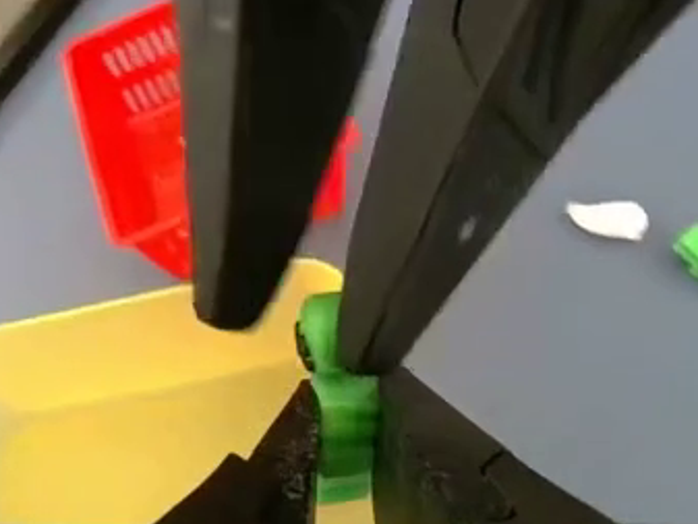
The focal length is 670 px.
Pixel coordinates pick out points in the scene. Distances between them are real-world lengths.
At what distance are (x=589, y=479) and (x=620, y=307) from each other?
7.4 cm

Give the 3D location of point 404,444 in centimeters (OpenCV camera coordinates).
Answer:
(0.6, 2.1, 7.7)

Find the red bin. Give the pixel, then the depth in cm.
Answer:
(127,92), 37.5 cm

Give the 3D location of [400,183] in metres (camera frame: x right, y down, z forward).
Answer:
(0.006, -0.009, 0.083)

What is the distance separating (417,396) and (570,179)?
26.0 centimetres

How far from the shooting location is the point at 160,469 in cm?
27.2

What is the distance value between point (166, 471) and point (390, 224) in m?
0.224

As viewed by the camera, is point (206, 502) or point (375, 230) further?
point (375, 230)

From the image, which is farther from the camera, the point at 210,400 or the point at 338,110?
the point at 210,400

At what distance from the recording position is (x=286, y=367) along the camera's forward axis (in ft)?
0.952

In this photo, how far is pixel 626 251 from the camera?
303 mm

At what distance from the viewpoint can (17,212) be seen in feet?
1.198

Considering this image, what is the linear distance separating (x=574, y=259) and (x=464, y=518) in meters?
0.259

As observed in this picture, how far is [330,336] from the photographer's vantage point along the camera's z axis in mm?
98

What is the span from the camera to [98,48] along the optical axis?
0.352 meters

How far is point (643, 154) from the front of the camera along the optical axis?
1.083 feet

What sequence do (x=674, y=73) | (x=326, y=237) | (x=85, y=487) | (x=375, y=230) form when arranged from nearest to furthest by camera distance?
(x=375, y=230) → (x=85, y=487) → (x=326, y=237) → (x=674, y=73)

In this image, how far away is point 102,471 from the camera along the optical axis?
0.274 meters
